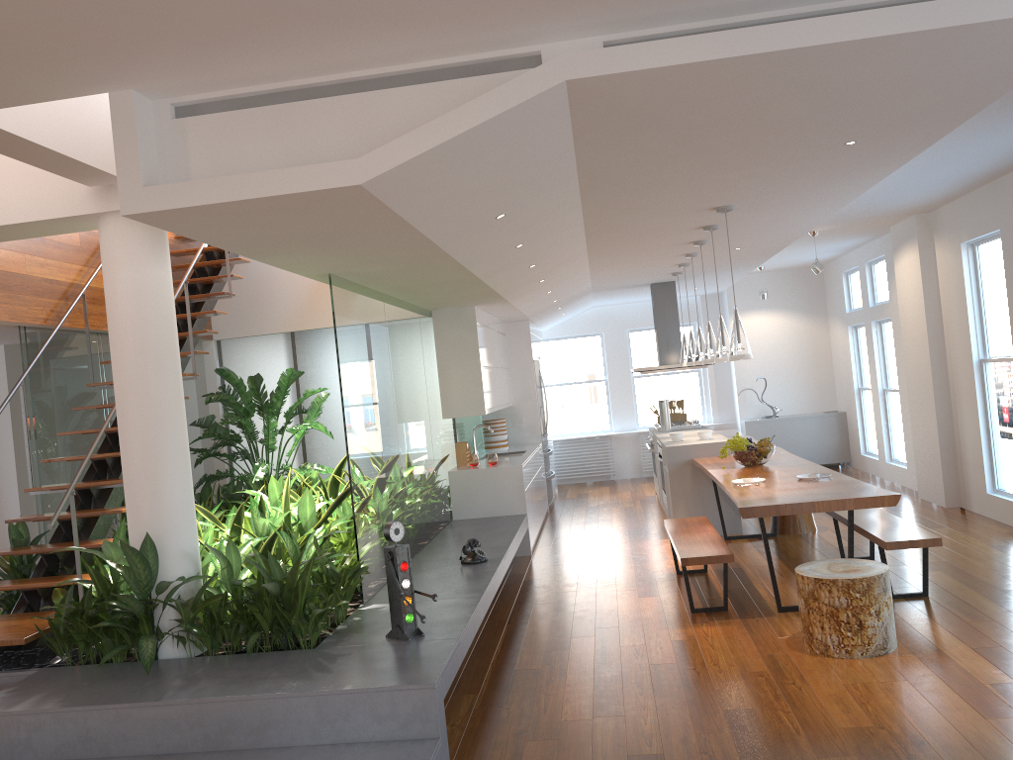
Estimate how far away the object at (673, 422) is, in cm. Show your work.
Opposite edges: (657, 421), (686, 418)
Actual size ~ 35.7 cm
Size in pixels = sqrt((686 - 657)**2 + (421 - 418)**2) = 29 px
Focal length ~ 880 px
Distance from the camera = focal length * actual size / size in pixels = 880 * 35.7 / 29 = 1083.3 cm
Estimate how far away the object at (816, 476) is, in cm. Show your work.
Opposite edges: (796, 475), (831, 476)
Actual size ~ 23.5 cm
Size in pixels = sqrt((831 - 796)**2 + (476 - 475)**2) = 35 px
Distance from the camera = focal length * actual size / size in pixels = 880 * 23.5 / 35 = 590.9 cm
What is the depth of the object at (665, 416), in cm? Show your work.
Opposite edges: (665, 399), (665, 431)
Actual size ~ 35.9 cm
Size in pixels = 431 - 399 = 32 px
Distance from the camera = focal length * actual size / size in pixels = 880 * 35.9 / 32 = 987.2 cm
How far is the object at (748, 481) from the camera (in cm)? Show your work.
Opposite edges: (731, 482), (765, 480)
Actual size ~ 23.2 cm
Size in pixels = sqrt((765 - 731)**2 + (482 - 480)**2) = 34 px
Distance from the camera = focal length * actual size / size in pixels = 880 * 23.2 / 34 = 600.5 cm
